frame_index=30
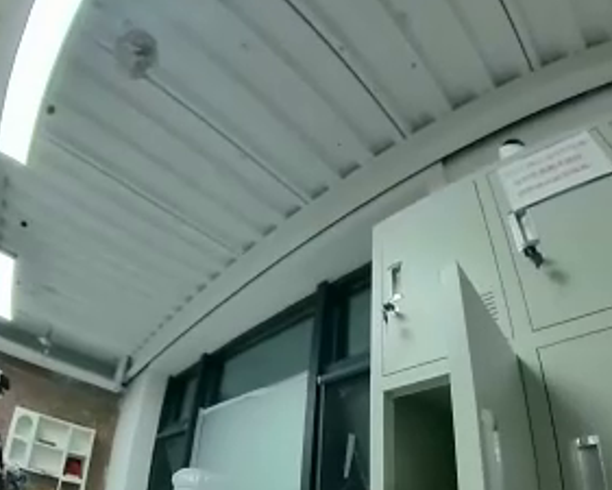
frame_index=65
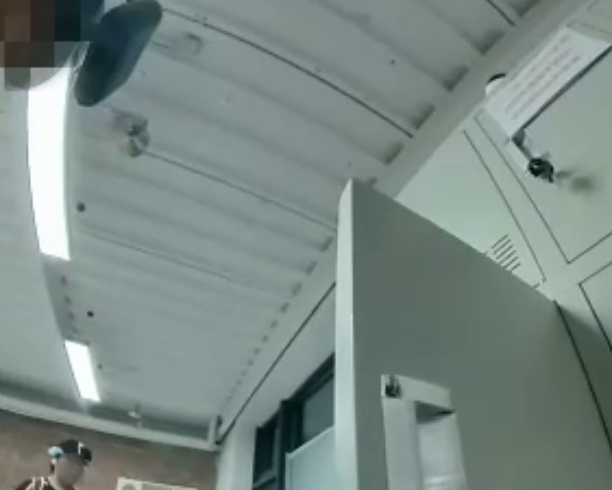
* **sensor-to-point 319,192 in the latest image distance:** 2.04 meters
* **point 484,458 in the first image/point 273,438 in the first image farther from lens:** point 273,438 in the first image
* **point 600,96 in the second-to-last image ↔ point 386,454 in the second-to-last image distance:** 1.80 meters
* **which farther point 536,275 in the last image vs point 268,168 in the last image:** point 268,168 in the last image
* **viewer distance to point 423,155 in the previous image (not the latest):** 1.69 meters
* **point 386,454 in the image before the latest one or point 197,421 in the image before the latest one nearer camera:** point 386,454 in the image before the latest one
